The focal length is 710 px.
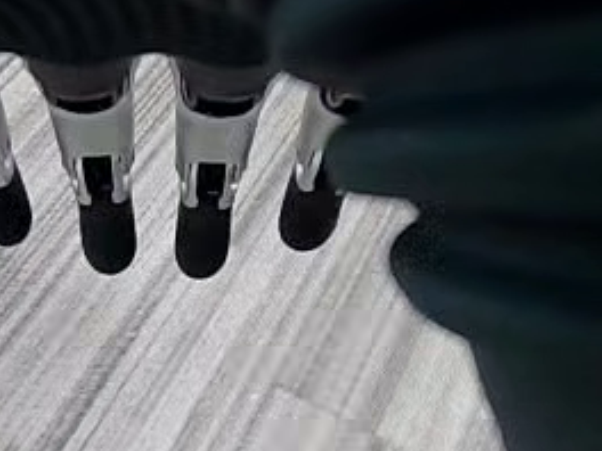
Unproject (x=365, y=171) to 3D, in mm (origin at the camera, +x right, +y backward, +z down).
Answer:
(6, -70, -5)

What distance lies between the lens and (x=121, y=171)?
15.5 centimetres

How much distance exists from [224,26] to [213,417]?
0.584 m

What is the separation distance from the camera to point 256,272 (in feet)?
2.416

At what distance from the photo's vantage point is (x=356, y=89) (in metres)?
0.067

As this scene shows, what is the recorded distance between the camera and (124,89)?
0.121 m

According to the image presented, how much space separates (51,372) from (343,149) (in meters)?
0.593

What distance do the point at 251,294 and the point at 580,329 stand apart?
2.173 feet

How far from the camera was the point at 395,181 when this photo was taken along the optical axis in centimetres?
6.8

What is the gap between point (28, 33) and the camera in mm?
77

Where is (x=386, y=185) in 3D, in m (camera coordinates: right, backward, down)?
(0.008, -0.070, -0.003)

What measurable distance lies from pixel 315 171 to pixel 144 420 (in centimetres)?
52.7

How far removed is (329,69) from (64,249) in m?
0.659

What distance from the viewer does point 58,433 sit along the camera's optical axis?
22.49 inches

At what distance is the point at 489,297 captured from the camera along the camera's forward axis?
66 millimetres

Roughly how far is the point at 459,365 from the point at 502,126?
0.717 metres

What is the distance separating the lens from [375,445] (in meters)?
0.661

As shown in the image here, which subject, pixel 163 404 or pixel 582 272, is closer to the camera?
pixel 582 272

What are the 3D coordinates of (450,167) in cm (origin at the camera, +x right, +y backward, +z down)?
(1.2, -6.3, -0.4)

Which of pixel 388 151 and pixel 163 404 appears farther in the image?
pixel 163 404
